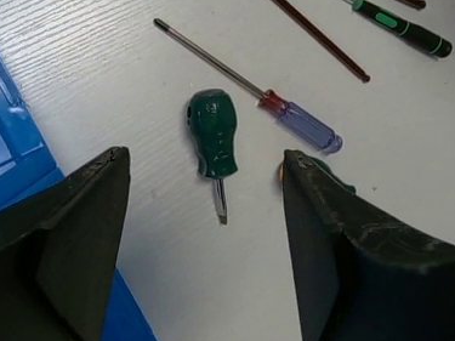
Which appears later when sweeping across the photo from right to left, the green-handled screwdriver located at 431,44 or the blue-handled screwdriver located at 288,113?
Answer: The blue-handled screwdriver.
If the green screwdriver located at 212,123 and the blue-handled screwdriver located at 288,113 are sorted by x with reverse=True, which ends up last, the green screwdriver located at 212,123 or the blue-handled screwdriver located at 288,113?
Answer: The green screwdriver.
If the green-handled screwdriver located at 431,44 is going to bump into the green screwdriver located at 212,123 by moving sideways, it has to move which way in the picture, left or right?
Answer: Left.
